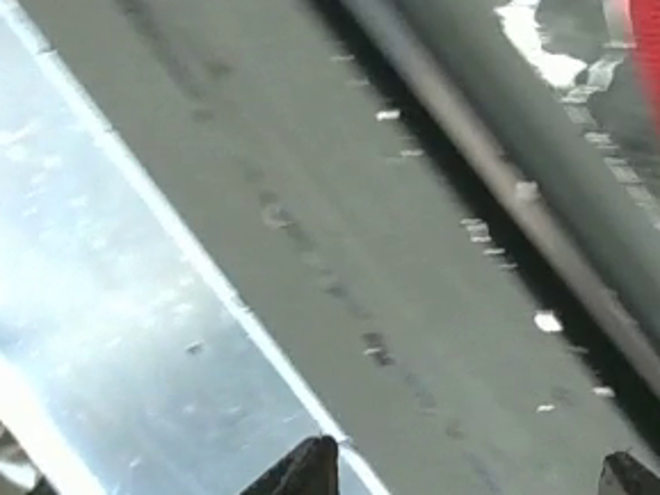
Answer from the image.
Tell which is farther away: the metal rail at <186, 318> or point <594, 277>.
the metal rail at <186, 318>

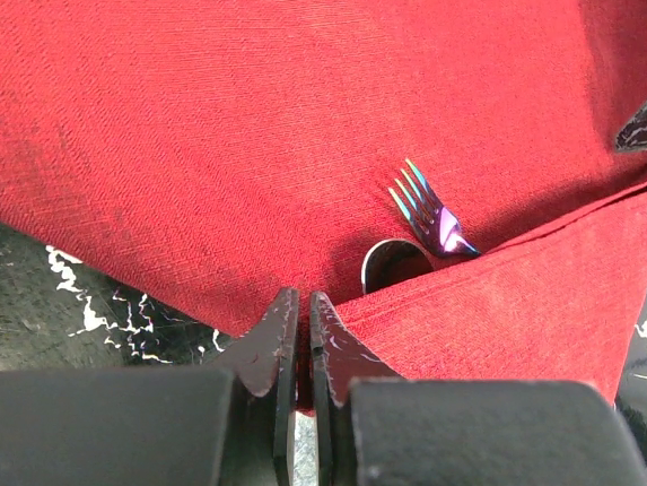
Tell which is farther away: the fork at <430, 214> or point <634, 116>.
point <634, 116>

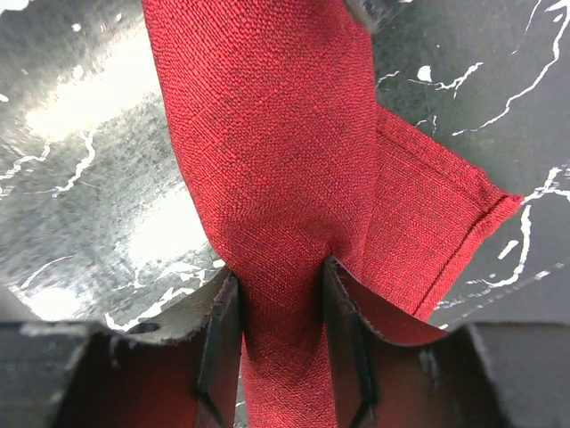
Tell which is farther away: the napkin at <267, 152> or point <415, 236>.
point <415, 236>

